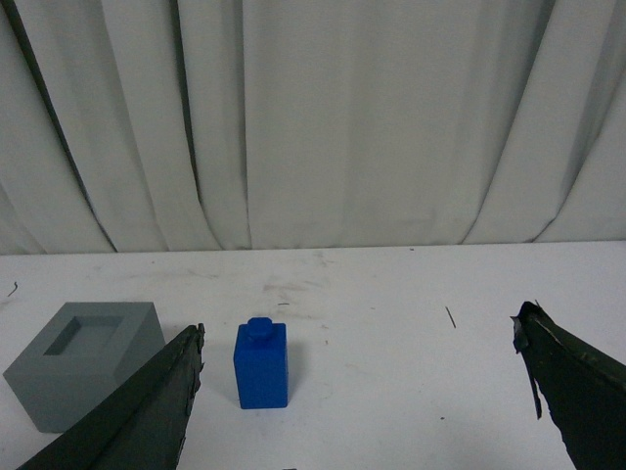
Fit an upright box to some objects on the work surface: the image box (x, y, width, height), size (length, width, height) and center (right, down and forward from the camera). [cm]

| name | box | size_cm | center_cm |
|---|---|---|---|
| blue block | [234, 317, 55, 92] | [4.6, 3.1, 8.9] | [-4.5, 12.2, 35.8] |

